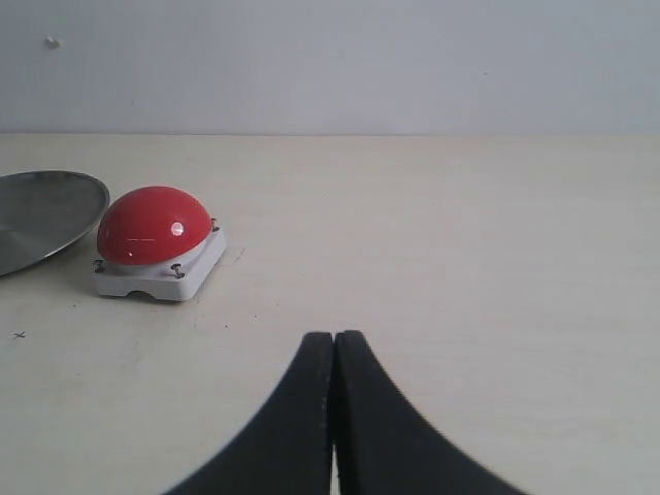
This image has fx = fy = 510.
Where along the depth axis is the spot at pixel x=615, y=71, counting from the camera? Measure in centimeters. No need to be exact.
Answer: ~61 cm
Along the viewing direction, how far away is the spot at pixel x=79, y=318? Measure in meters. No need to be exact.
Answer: ~0.40 m
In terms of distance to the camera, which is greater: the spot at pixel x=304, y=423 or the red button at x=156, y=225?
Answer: The red button at x=156, y=225
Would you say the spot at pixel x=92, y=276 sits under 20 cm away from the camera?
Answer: No
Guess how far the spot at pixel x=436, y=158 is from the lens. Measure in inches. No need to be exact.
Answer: ~24 in
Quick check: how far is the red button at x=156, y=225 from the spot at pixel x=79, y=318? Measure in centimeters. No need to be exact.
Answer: ~10 cm
